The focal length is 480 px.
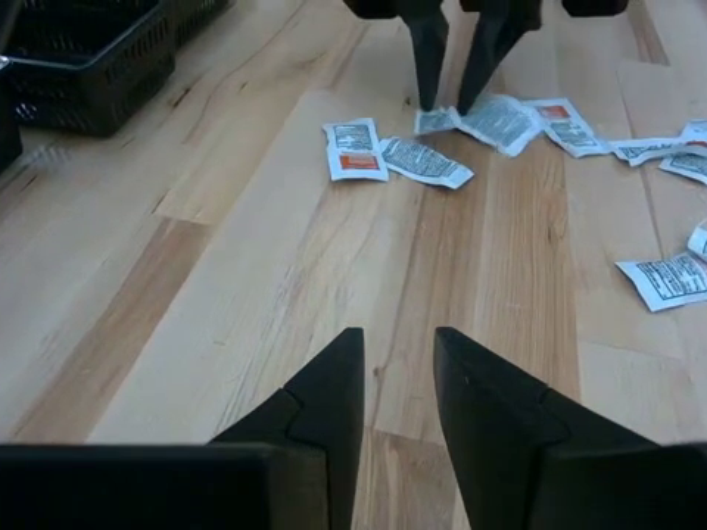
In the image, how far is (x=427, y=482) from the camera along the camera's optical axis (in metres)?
0.164

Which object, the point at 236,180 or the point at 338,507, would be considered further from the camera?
the point at 236,180

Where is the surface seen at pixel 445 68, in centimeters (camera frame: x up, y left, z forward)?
(15.1, -7.1, 36.5)

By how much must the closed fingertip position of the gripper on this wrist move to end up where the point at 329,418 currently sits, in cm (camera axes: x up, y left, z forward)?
(-0.1, 1.4, -4.5)

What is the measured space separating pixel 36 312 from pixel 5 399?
1.64 inches

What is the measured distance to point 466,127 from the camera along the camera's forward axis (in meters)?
0.307

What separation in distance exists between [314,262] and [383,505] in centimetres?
11.3

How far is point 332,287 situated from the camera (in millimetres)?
222

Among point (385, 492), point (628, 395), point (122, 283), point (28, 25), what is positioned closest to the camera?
point (385, 492)

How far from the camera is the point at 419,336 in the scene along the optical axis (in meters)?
0.205

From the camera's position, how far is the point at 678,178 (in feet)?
0.908

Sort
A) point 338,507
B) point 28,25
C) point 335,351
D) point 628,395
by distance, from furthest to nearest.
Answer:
point 28,25, point 628,395, point 335,351, point 338,507

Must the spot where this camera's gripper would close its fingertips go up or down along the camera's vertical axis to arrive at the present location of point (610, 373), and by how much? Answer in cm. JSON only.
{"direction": "down", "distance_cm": 2.4}

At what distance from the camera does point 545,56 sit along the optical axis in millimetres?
380

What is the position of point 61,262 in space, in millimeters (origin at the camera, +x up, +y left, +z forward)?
(1, 142, 231)

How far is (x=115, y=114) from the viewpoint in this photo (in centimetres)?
29.3

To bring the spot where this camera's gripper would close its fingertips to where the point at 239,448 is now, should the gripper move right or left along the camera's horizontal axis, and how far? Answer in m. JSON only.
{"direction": "left", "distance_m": 0.020}

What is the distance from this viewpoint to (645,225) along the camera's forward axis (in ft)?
0.820

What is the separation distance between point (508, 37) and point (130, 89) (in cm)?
24.3

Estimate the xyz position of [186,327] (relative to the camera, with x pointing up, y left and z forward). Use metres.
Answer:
(-0.027, 0.072, 0.207)

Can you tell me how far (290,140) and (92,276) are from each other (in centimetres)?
14.0

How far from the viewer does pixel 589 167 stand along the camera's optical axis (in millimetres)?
284

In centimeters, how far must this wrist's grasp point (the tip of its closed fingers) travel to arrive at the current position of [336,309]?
10.6

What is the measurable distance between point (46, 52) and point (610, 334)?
437 millimetres

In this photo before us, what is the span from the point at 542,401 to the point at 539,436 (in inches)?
0.42

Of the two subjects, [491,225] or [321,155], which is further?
[321,155]

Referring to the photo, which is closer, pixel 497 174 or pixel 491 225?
pixel 491 225
